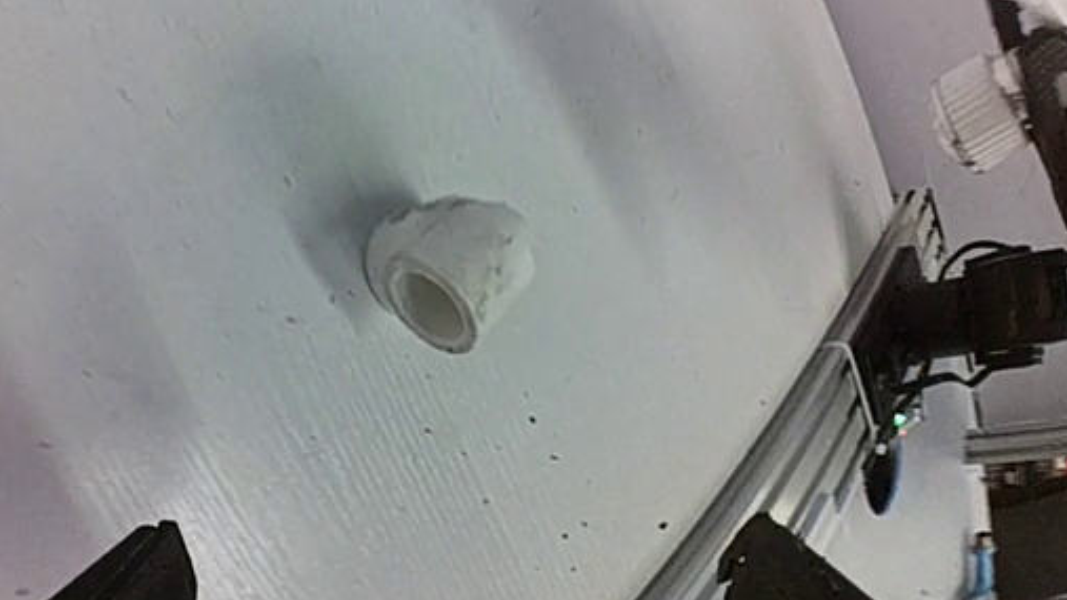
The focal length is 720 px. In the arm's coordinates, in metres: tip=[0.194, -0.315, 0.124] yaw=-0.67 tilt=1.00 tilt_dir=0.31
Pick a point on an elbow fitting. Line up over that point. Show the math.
Elbow fitting: at (449, 272)
Where the gripper would land: (193, 495)
Offset right in the picture ≈ 0.046 m
Offset up in the picture ≈ 0.062 m
Picture right, in the arm's axes = (cos(yaw), sin(yaw)) = (cos(-0.67), sin(-0.67)) = (0.784, -0.621)
Picture up, in the arm's axes = (-sin(yaw), cos(yaw)) = (0.621, 0.784)
Move = offset right × picture right + offset up × picture up = 0.046 × (0.784, -0.621) + 0.062 × (0.621, 0.784) = (0.075, 0.020) m
Goal = tip + move = (0.194, -0.315) + (0.075, 0.020) = (0.269, -0.295) m
Distance to move = √(0.075² + 0.020²) = 0.078 m
Already lined up (within 0.02 m)? 0.078 ≥ 0.02, so no
